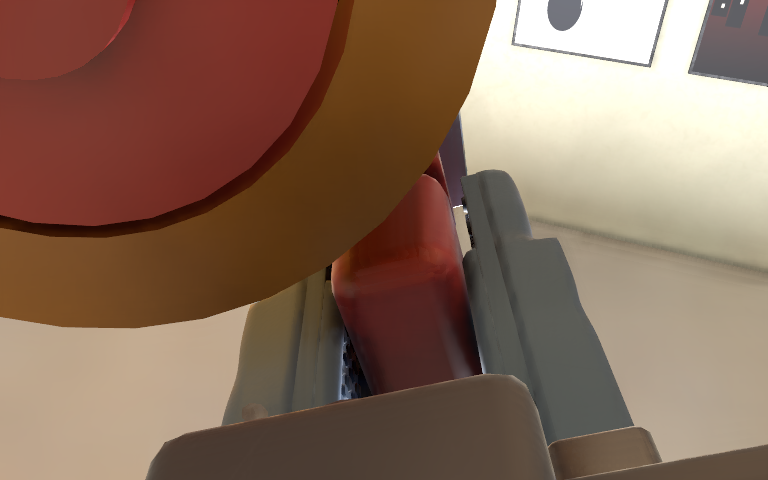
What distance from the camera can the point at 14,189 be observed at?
3.69 inches

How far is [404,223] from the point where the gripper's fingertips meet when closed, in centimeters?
3.8

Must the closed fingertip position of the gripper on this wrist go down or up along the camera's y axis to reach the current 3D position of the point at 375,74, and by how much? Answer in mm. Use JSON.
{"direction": "up", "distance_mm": 21}

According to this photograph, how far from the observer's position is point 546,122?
2434 millimetres

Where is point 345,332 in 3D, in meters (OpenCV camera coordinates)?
(-0.007, 0.017, 0.134)

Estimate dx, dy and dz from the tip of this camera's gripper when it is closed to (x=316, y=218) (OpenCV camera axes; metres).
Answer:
(-0.015, -0.004, -0.061)

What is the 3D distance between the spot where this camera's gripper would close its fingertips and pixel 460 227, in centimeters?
242.2

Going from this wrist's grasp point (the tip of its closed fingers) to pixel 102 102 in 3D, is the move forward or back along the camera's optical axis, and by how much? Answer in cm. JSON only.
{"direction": "back", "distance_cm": 7.1}

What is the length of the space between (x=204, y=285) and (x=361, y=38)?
42 millimetres

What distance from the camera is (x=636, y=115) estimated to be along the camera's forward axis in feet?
7.611

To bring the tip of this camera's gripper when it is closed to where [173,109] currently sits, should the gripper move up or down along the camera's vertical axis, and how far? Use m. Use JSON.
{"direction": "up", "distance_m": 0.017}

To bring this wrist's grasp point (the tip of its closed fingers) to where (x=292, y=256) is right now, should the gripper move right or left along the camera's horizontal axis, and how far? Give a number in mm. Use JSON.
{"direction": "left", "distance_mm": 19}

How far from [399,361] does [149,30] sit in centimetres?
6.6

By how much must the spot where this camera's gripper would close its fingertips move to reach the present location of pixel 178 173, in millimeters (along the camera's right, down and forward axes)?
(-33, -10, -65)

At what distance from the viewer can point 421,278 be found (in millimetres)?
113

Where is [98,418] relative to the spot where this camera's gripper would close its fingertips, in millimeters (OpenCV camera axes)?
(-691, 428, 1558)

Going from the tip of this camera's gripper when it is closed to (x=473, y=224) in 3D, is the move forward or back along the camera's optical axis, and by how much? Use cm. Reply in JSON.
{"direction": "back", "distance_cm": 2.6}

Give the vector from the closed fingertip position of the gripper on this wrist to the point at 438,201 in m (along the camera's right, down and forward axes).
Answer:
(0.004, -0.008, -0.030)

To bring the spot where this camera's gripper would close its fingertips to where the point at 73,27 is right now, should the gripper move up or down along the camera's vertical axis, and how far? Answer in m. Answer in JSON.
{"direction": "up", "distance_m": 0.024}

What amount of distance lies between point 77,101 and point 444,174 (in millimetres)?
78
